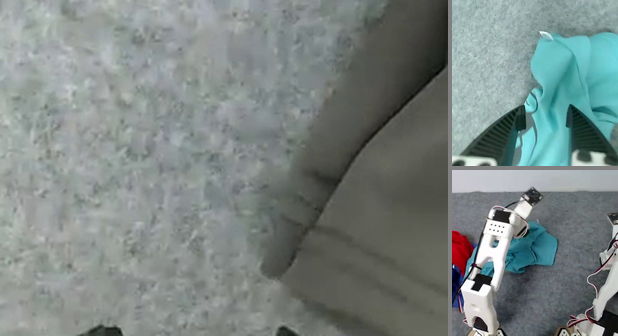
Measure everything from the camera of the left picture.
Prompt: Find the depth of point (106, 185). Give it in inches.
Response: 9.4 in.

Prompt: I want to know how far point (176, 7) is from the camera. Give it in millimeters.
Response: 229 mm.

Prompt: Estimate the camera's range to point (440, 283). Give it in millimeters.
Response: 223 mm.

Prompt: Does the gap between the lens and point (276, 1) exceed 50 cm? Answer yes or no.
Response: No.

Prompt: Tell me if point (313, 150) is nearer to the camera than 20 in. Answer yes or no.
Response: Yes.

